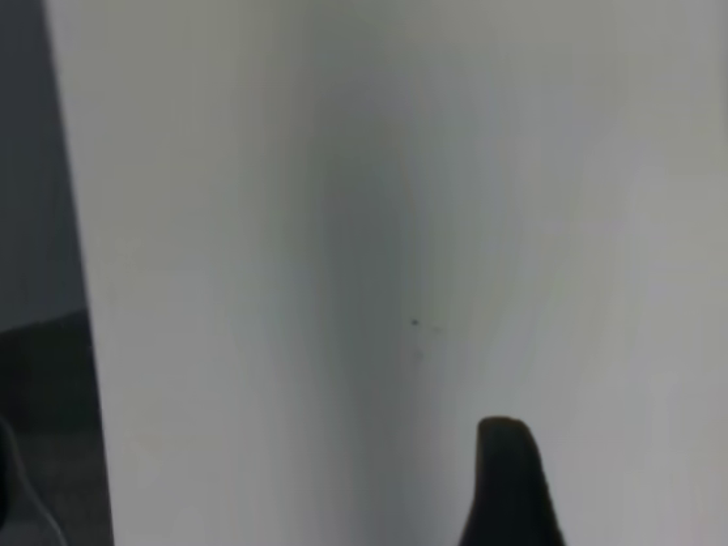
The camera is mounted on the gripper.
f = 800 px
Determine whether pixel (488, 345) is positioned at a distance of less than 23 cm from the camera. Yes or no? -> no
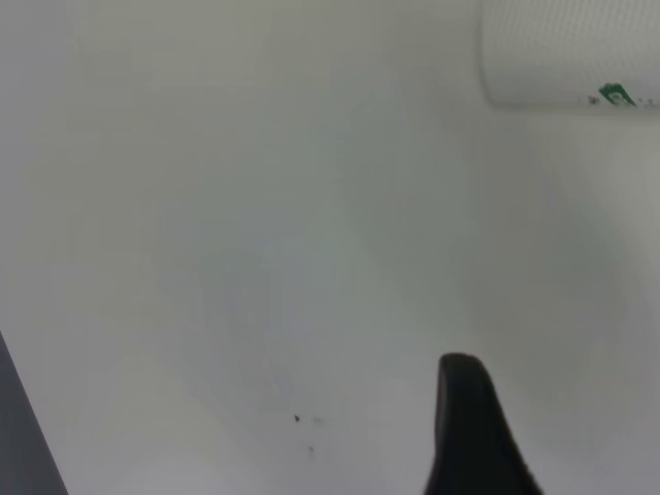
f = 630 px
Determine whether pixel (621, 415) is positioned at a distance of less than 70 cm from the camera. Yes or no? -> yes
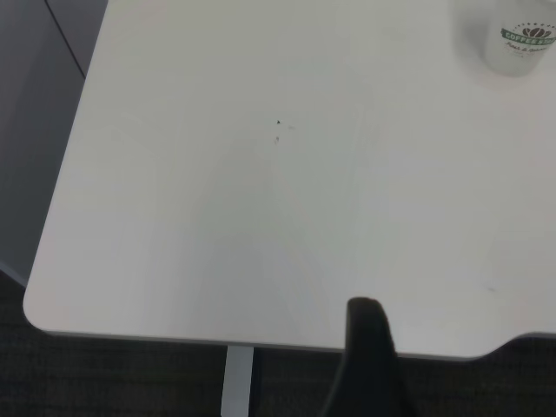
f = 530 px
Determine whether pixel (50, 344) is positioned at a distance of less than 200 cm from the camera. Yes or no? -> yes
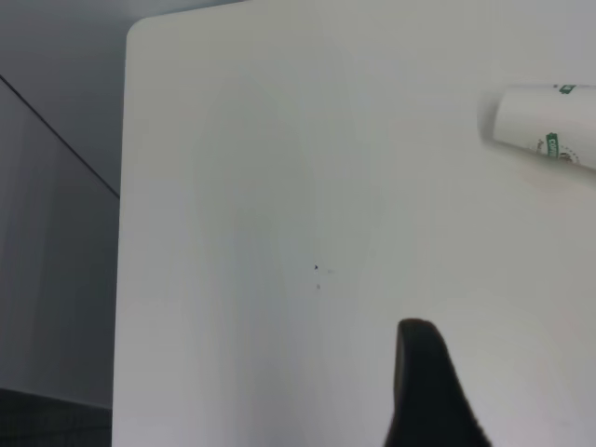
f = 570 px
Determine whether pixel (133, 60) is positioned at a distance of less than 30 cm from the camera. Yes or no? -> no
